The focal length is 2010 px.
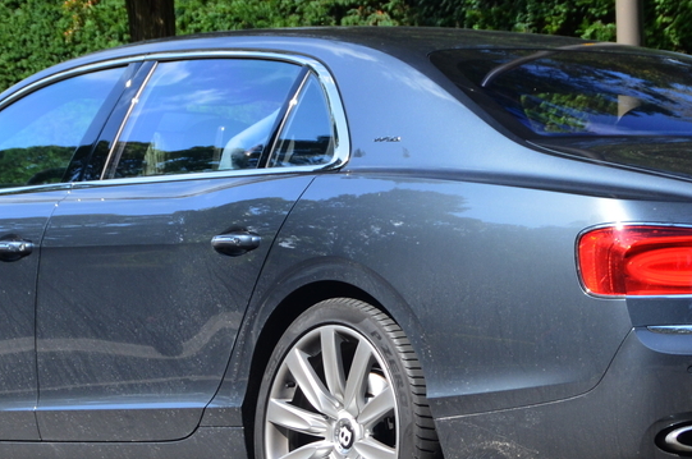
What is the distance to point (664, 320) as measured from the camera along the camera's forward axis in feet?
16.4

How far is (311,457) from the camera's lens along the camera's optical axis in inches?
227

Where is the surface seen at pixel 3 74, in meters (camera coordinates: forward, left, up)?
(17.26, 2.94, 1.33)

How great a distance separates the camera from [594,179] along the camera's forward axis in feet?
17.0

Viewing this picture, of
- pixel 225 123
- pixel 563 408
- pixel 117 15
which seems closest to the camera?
pixel 563 408

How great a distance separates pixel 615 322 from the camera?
5.01 metres

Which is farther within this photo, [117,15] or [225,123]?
[117,15]

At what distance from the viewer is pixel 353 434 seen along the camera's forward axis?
5.66m

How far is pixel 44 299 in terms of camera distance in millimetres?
6487

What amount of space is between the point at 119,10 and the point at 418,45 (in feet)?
34.6

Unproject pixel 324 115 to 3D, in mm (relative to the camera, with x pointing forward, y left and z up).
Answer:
(5998, 65, 339)

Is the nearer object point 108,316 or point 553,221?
point 553,221

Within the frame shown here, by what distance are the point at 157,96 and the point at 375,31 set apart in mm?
763

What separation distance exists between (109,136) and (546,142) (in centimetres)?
174

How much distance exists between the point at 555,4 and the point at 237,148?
8.03m

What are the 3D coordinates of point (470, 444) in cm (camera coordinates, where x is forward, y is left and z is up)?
(532, -33, -57)

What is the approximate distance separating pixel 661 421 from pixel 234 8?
11.0m

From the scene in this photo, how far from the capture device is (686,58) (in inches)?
262

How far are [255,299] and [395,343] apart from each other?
21.9 inches

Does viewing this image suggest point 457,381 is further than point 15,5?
No

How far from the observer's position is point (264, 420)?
5.86 metres

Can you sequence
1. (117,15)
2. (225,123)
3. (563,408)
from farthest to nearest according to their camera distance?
(117,15) > (225,123) > (563,408)

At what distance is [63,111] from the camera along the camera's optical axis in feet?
22.5
